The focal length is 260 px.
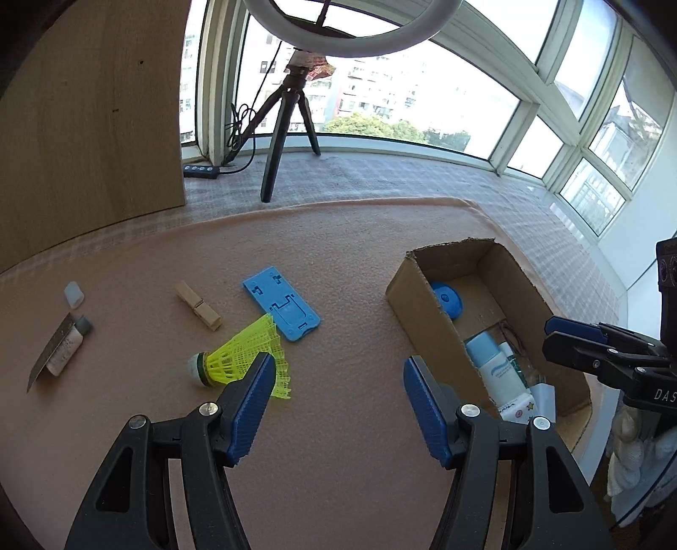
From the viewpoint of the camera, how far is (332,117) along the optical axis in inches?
17.65

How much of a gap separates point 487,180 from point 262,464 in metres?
0.850

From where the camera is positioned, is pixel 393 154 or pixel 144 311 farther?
pixel 393 154

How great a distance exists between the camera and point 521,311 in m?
0.272

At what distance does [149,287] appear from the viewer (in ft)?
0.688

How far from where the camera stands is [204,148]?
34.2 centimetres

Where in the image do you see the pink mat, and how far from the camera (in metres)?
(339, 262), 0.287 metres

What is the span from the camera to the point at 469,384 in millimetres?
176

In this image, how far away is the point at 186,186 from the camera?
0.314 meters

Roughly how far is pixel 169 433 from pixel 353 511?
15.8 centimetres

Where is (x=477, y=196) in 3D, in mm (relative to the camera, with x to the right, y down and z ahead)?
(329, -220, 533)

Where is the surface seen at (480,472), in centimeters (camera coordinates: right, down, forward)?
(3.5, 4.6, 4.6)

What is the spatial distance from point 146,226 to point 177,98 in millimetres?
162

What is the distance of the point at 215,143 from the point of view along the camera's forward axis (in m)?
0.327

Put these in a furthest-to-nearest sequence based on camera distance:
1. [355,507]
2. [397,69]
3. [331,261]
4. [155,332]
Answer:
1. [397,69]
2. [331,261]
3. [155,332]
4. [355,507]

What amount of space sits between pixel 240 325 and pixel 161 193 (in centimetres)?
21.5

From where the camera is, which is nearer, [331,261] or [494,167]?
[331,261]

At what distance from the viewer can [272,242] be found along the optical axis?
281 millimetres
